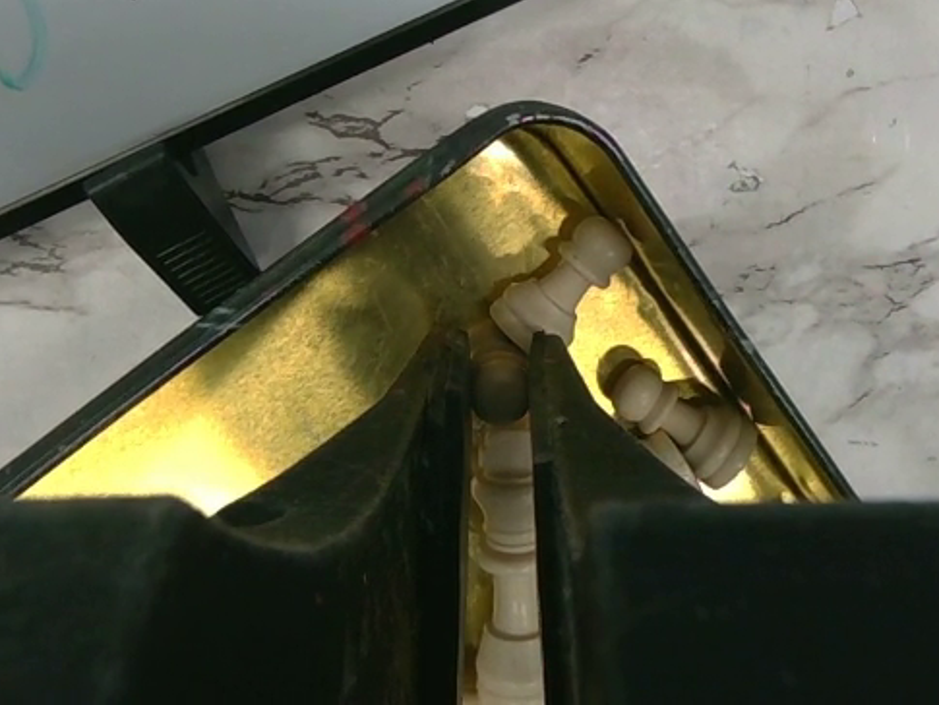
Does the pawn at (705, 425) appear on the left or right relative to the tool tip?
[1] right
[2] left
[1]
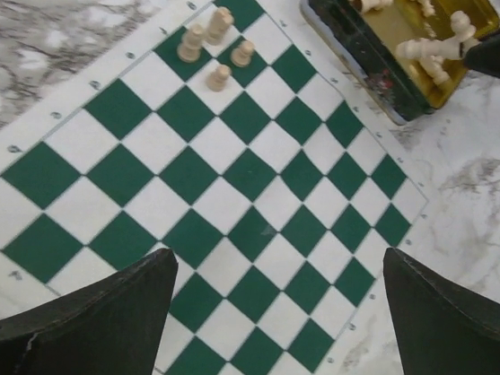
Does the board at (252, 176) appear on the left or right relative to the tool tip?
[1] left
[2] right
[1]
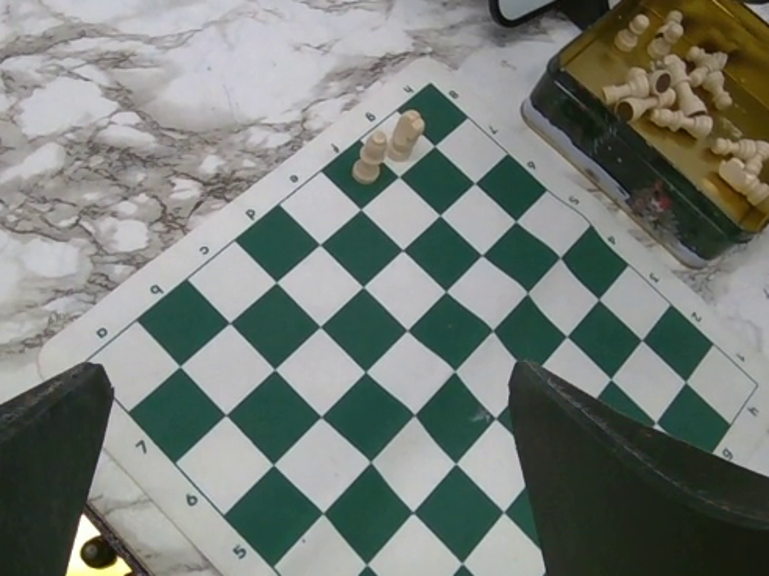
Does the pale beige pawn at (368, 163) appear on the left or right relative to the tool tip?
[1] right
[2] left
[1]
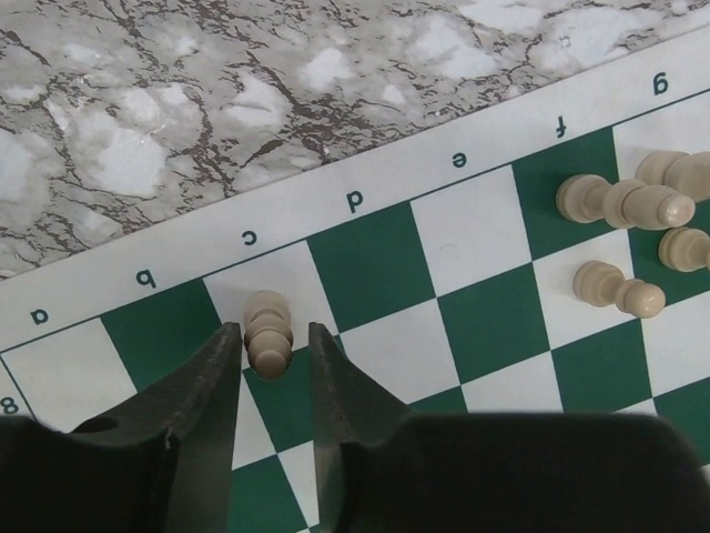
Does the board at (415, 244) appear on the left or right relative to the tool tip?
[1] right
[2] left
[1]
